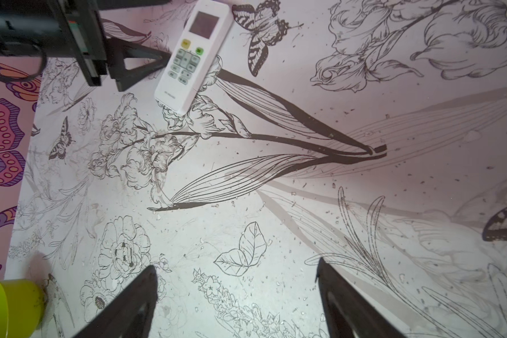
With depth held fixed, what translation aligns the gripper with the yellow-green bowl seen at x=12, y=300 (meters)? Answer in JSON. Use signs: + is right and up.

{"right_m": -0.349, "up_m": -0.225}

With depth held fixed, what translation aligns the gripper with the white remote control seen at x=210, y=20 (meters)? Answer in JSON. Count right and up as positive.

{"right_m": -0.030, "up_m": 0.131}

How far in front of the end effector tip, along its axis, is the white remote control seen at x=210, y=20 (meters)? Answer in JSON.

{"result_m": 0.230}

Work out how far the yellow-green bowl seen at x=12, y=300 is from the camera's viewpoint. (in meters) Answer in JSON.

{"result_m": 0.302}

